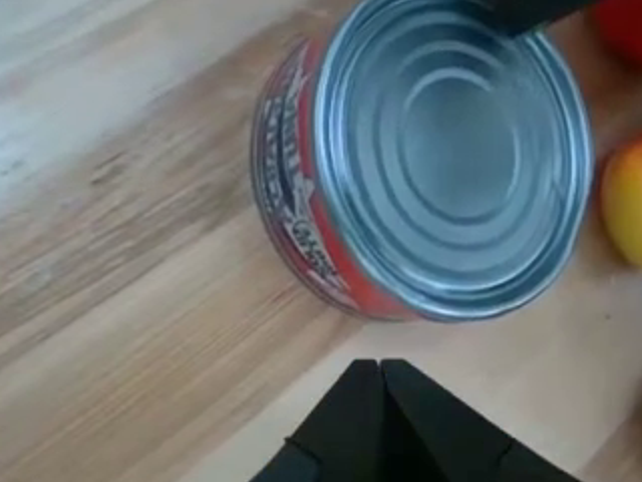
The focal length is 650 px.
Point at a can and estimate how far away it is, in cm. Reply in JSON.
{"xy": [424, 155], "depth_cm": 14.6}
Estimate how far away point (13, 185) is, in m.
0.139
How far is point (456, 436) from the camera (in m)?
0.076
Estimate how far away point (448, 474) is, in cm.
6.7
